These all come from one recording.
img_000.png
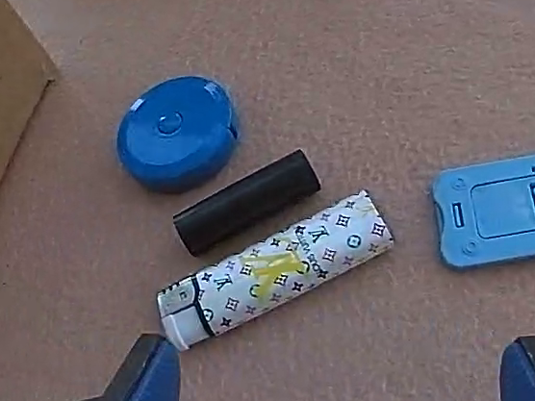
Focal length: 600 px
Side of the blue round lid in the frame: left.
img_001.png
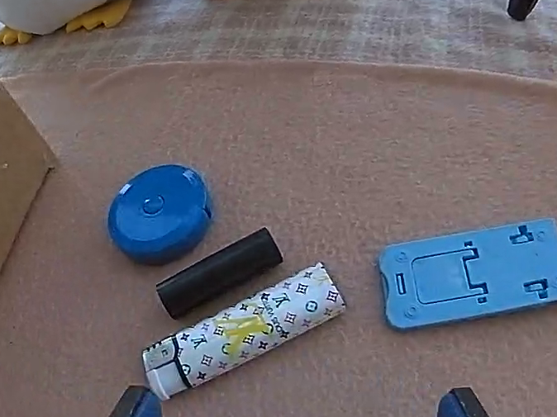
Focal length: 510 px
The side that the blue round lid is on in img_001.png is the left.
